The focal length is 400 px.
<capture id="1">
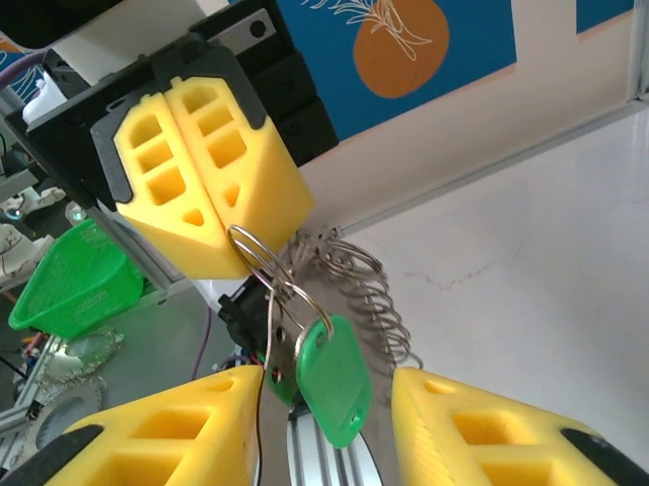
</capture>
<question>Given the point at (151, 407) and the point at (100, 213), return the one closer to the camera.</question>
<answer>the point at (151, 407)</answer>
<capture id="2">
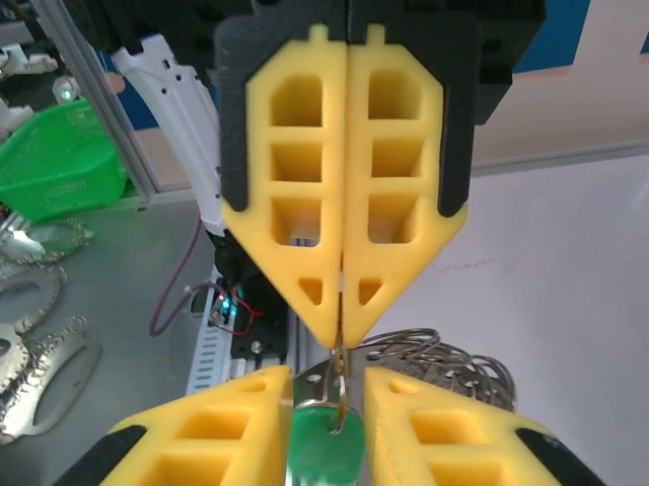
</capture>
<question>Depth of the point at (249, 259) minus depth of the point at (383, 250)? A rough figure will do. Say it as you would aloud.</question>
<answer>three hundred sixty-three millimetres</answer>
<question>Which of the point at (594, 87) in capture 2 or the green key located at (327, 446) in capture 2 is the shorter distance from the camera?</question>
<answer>the green key located at (327, 446) in capture 2</answer>
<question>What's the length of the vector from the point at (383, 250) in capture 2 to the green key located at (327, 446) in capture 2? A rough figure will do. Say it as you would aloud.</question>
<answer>sixty-two millimetres</answer>
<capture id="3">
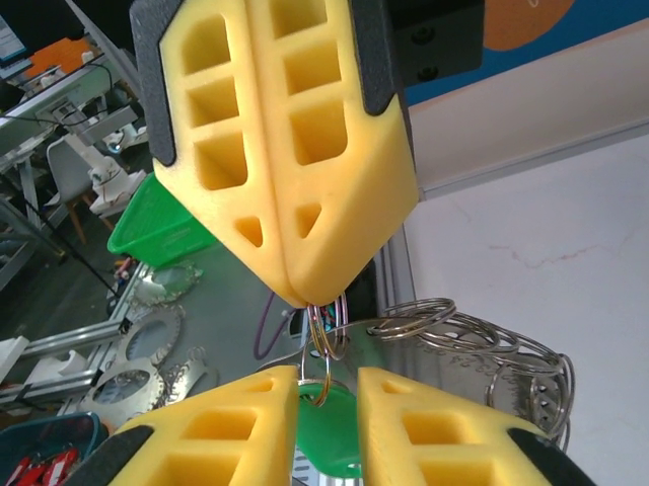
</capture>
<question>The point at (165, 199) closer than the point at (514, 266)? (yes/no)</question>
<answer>no</answer>
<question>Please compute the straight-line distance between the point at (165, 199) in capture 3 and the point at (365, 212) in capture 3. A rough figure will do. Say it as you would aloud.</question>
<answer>one thousand one hundred twenty-two millimetres</answer>
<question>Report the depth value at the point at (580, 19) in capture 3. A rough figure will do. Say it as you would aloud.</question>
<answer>five hundred ninety-one millimetres</answer>
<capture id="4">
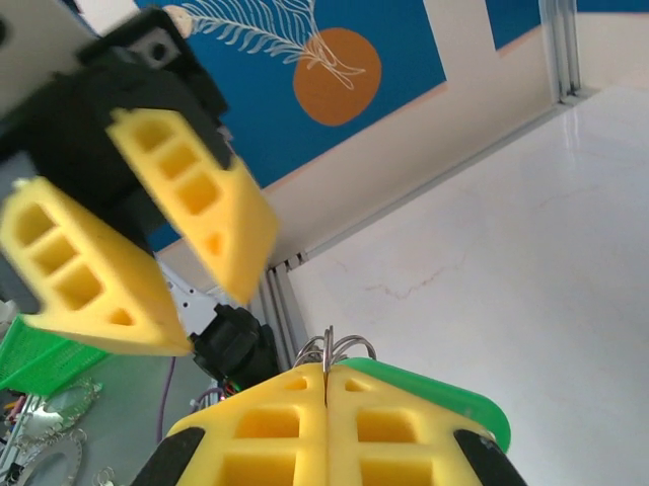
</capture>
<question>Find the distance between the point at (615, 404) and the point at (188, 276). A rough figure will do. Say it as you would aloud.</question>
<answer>seven hundred nineteen millimetres</answer>
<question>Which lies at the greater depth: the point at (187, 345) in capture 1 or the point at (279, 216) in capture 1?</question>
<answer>the point at (187, 345) in capture 1</answer>
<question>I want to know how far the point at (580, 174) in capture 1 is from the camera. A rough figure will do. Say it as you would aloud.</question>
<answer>six hundred seventeen millimetres</answer>
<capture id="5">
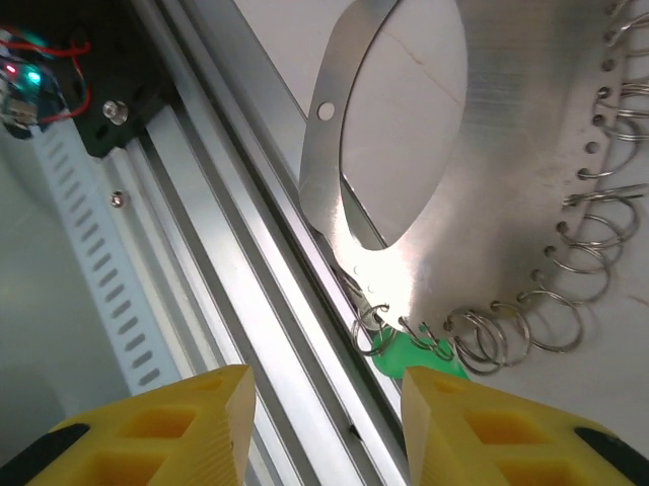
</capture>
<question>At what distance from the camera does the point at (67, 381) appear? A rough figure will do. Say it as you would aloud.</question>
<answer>two hundred fifty-five millimetres</answer>
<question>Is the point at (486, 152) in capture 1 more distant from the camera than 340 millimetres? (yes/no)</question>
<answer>yes</answer>
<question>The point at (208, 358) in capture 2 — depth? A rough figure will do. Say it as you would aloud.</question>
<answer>four hundred ninety-three millimetres</answer>
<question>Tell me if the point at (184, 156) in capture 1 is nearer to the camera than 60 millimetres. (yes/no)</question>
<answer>no</answer>
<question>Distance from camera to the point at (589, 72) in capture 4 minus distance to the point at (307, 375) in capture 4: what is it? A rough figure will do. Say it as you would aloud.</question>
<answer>six hundred eighty-four millimetres</answer>
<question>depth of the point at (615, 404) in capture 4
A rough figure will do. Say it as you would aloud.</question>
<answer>three hundred seventy millimetres</answer>
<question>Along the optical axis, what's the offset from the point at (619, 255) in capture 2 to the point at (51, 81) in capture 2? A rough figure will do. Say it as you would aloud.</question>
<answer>five hundred forty-nine millimetres</answer>
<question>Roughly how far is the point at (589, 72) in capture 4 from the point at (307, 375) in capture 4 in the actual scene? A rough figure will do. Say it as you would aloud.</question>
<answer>nine hundred thirty-four millimetres</answer>
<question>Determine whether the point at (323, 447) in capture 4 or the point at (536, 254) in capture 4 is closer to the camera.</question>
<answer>the point at (323, 447) in capture 4</answer>
